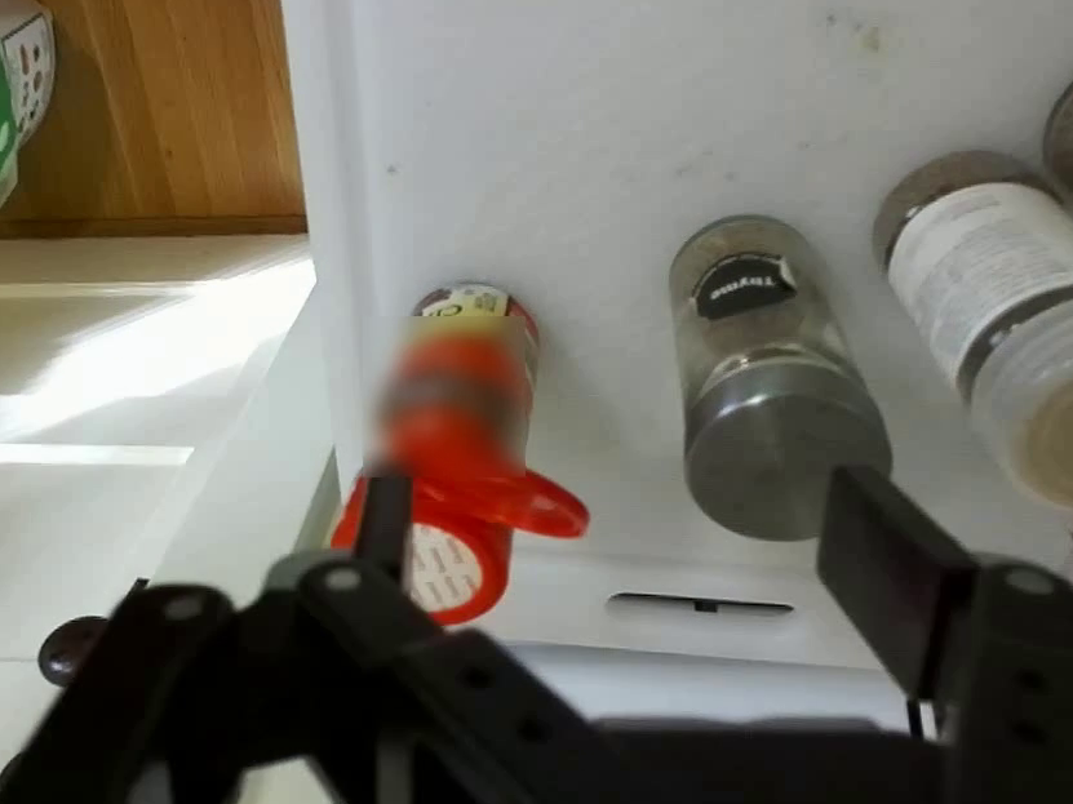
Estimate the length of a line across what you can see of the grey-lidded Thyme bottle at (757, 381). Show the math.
Real size ≈ 4.1 cm
Endpoints: (681, 412), (848, 345)
Apparent size = √((848 - 681)² + (412 - 345)²) = 180 px
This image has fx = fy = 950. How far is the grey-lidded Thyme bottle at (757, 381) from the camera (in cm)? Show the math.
Depth = focal length × real size / apparent size = 950 × 4.1 / 180 = 21.6 cm
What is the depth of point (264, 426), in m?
0.74
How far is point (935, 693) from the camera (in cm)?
12.8
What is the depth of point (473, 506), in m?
0.22
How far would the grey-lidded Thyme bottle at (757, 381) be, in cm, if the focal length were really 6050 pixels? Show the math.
Depth = focal length × real size / apparent size = 6050 × 4.1 / 180 = 137.8 cm
